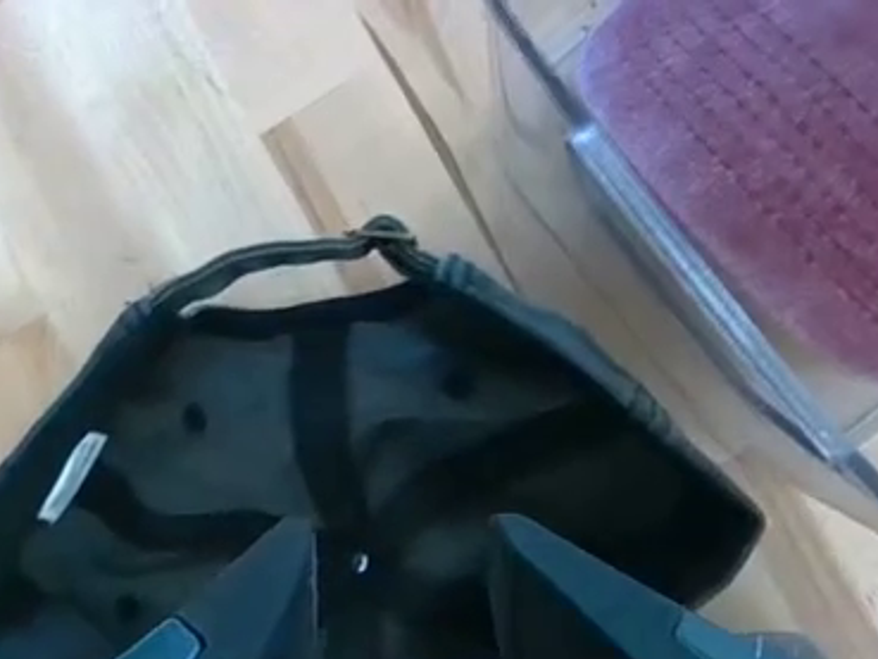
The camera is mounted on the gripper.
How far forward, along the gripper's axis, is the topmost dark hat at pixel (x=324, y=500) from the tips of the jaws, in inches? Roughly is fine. The topmost dark hat at pixel (x=324, y=500) is 5 inches ahead.
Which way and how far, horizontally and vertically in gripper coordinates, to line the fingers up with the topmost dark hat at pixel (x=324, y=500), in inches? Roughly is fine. The alignment correction needed for the topmost dark hat at pixel (x=324, y=500) in the end effector's frame is 1 inch to the left and 2 inches down.
